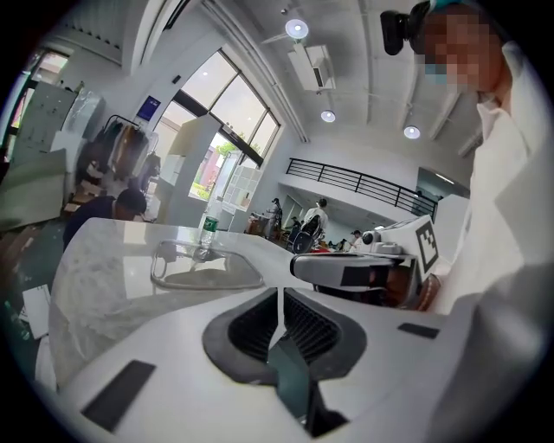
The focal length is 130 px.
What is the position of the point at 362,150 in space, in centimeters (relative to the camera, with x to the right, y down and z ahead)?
(339.4, -288.9, 435.9)

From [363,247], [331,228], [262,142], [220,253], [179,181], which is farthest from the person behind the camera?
[331,228]

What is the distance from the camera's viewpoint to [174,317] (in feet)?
0.575

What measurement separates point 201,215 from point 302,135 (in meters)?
5.553

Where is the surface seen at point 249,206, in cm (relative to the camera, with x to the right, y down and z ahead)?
(-74.7, -38.8, 333.2)

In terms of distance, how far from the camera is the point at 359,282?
110mm

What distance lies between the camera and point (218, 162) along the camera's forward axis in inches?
154.55

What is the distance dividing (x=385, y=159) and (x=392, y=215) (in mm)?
2243

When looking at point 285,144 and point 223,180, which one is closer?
point 223,180

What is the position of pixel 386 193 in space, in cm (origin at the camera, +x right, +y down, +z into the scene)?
(389.1, -100.5, 385.2)

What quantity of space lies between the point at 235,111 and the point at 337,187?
166.83 inches

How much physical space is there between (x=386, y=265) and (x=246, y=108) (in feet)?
16.444

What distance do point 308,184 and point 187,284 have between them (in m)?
5.155

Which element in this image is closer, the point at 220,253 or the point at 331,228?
the point at 220,253

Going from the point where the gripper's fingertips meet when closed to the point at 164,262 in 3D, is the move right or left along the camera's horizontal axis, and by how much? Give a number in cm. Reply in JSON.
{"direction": "left", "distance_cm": 34.5}

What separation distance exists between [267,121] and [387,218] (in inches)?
219.80

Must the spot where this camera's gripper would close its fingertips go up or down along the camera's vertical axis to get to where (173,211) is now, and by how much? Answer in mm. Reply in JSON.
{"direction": "up", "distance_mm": 186}

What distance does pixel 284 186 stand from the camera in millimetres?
6065

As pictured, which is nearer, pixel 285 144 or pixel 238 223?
pixel 238 223

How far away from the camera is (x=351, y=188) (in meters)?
4.444

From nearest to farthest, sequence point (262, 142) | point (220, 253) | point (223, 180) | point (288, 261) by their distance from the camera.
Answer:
point (220, 253) < point (288, 261) < point (223, 180) < point (262, 142)

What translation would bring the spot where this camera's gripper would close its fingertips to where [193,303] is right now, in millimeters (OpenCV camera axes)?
(-203, 136, 129)

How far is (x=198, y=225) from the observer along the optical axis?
76.55 inches

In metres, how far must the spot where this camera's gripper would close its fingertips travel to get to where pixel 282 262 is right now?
0.689

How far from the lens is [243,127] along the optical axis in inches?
141.82

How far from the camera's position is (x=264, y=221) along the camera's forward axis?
4.831 metres

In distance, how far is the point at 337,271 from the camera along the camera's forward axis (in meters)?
0.115
